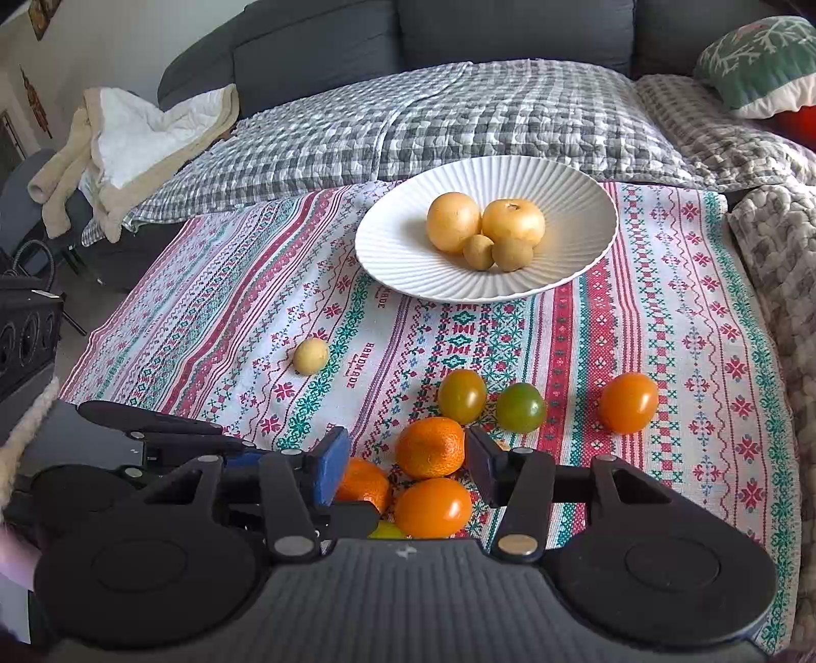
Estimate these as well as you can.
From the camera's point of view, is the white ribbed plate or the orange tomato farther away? white ribbed plate
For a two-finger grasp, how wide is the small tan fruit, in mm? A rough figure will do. 32
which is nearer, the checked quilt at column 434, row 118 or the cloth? cloth
